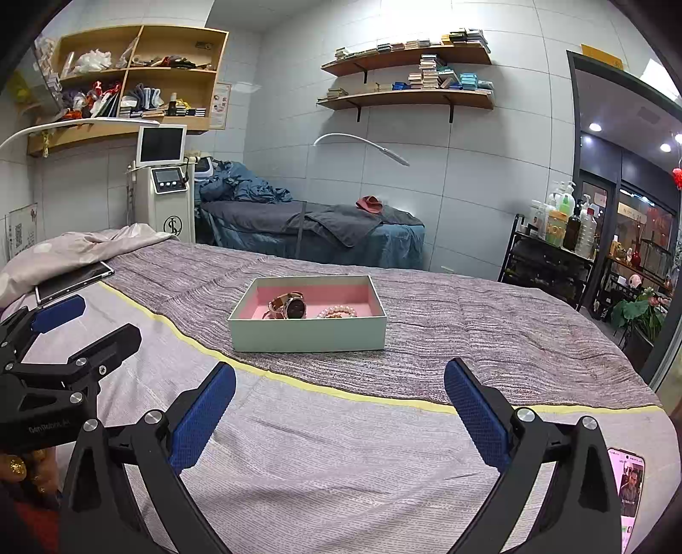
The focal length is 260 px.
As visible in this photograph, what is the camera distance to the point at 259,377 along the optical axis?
0.906 feet

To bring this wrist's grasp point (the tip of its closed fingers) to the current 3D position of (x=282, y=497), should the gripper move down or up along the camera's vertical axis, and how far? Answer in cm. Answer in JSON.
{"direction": "down", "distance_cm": 10.9}

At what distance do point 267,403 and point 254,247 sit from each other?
125.8cm

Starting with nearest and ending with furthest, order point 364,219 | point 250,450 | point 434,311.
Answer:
point 250,450, point 434,311, point 364,219

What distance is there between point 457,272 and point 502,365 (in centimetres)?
126.4

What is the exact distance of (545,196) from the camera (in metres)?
0.97

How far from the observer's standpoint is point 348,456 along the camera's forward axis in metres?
0.18

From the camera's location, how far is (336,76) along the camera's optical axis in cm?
155.2

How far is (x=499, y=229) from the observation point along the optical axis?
1193mm

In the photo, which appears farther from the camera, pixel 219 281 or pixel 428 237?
pixel 428 237

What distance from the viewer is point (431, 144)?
1313mm

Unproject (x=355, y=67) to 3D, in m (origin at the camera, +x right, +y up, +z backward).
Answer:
(0.105, 1.558, -1.367)

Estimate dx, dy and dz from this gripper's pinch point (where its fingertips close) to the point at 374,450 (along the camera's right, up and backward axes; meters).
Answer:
(0.027, -0.098, -0.055)

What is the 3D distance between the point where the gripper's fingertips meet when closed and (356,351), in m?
0.21

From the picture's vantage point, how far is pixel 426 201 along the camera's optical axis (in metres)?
1.45

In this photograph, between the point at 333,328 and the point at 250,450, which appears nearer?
the point at 250,450

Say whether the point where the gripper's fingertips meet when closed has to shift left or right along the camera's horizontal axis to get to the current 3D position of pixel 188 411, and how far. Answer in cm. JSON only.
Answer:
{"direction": "left", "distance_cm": 5.2}

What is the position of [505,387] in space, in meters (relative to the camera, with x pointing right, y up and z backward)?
(0.183, -0.111, -0.234)

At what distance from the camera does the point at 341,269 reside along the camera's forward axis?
2.062 ft

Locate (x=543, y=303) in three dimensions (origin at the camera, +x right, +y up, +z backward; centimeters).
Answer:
(43.3, -3.5, -43.5)

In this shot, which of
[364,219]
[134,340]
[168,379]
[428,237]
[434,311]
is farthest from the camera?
[428,237]

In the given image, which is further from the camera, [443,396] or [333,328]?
[333,328]

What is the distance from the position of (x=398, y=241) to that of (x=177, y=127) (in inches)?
62.24

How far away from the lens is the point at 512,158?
3.371ft

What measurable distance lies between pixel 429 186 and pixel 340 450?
1515 millimetres

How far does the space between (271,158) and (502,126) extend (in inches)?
80.30

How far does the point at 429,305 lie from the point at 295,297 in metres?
0.23
